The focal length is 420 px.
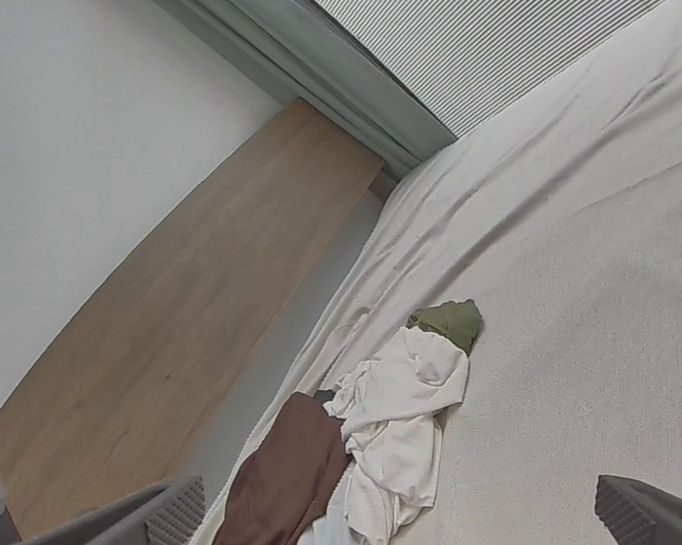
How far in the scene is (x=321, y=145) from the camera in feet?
4.557

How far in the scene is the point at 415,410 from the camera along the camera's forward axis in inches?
17.75

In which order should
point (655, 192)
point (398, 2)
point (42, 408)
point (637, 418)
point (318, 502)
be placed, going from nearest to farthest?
point (637, 418), point (655, 192), point (318, 502), point (42, 408), point (398, 2)

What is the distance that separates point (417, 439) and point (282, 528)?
0.211 metres

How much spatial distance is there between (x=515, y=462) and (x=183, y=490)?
1.077ft

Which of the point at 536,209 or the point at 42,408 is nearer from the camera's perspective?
the point at 536,209

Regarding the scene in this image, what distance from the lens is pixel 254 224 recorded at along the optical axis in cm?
118.1

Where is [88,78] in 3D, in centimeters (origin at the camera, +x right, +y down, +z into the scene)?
(-78.7, -58.6, 114.6)

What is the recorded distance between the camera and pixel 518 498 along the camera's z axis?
304 millimetres

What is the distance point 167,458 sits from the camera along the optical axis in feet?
2.845

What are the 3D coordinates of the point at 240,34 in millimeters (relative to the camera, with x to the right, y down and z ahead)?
(-350, -788, 1301)

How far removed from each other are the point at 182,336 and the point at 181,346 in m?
0.026

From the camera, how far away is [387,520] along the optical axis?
391 mm

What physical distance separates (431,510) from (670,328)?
0.912ft

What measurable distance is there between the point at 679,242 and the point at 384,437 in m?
0.361

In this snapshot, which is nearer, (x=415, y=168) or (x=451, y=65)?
(x=451, y=65)

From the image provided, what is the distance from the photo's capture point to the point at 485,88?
1.191 meters

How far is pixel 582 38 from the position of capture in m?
0.939

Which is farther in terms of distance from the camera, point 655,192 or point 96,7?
point 96,7

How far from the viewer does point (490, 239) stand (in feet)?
2.073

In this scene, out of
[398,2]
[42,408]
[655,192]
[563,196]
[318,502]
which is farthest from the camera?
[398,2]

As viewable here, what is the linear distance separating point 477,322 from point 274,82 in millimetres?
1234

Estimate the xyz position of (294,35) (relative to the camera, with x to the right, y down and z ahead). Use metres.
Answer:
(-0.156, -0.726, 1.208)
